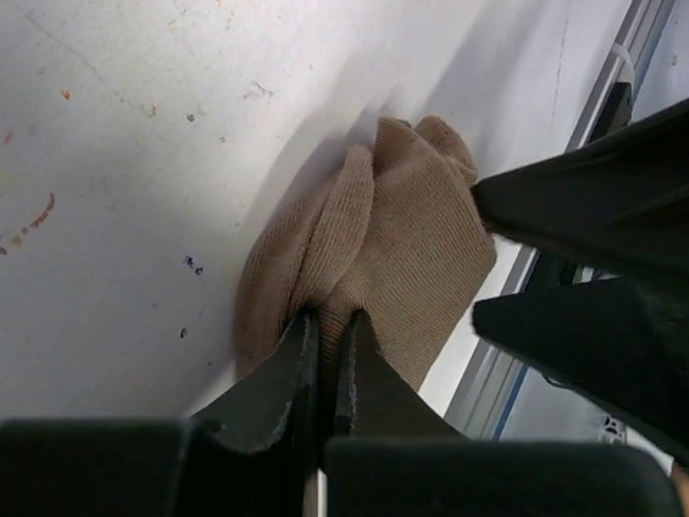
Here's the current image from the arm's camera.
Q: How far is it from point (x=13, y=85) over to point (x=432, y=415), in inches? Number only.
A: 3.3
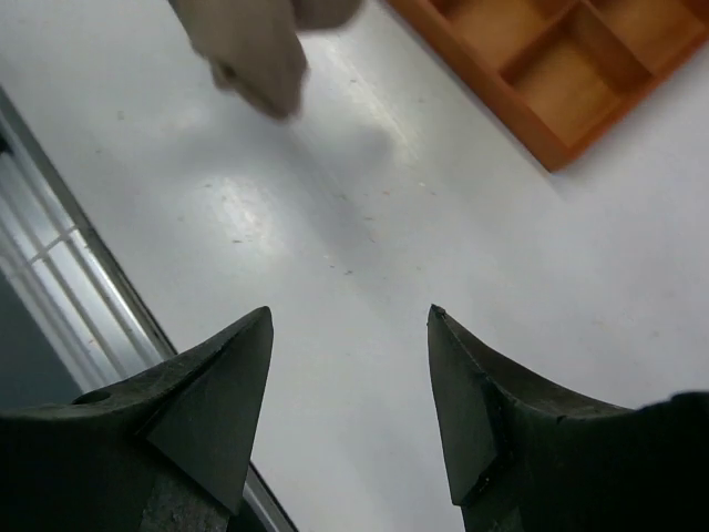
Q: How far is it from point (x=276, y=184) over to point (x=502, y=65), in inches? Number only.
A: 8.5
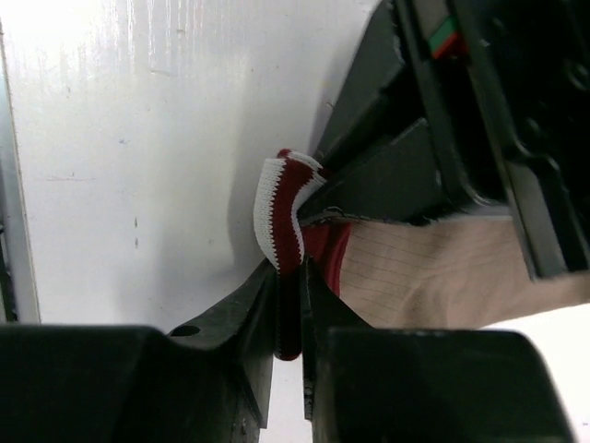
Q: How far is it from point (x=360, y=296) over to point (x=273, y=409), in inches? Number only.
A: 2.9
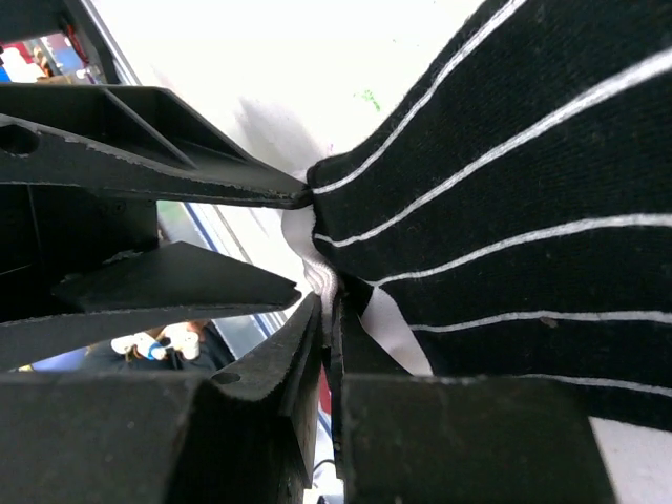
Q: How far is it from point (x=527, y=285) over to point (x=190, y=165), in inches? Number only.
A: 4.1
